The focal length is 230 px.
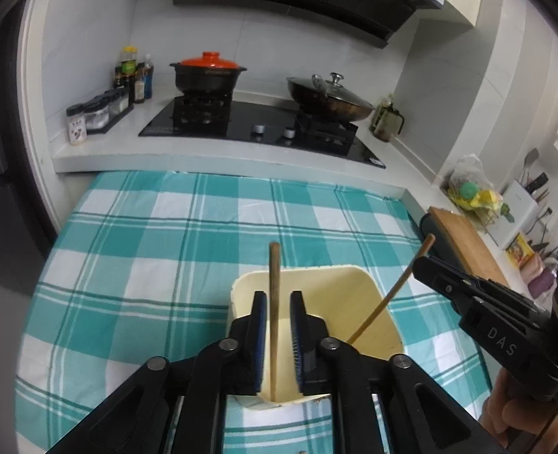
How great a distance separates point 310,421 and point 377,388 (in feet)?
0.783

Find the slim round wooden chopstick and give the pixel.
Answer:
[274, 313]

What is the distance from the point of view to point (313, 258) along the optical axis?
16.27 inches

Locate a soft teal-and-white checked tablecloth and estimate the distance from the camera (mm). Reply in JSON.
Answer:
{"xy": [163, 253], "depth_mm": 343}

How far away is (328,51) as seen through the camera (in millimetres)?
787

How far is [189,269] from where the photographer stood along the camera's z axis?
1.099ft

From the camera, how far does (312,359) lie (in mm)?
69

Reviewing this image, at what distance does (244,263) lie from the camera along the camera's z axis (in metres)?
0.370

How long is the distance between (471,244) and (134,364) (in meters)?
0.750

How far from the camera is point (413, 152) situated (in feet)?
2.765

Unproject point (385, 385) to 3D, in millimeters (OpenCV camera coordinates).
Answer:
(36, 52, 58)

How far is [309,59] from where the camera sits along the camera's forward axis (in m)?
0.810

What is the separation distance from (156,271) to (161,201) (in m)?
0.168

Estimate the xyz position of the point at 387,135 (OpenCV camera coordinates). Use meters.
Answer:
(0.509, -0.433, 0.960)

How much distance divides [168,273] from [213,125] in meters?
0.457

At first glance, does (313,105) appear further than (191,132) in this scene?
Yes

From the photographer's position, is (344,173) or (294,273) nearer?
(294,273)

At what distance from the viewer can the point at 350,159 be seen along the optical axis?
654 mm

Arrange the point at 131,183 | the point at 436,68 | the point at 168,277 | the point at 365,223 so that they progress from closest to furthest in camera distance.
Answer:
1. the point at 168,277
2. the point at 131,183
3. the point at 365,223
4. the point at 436,68
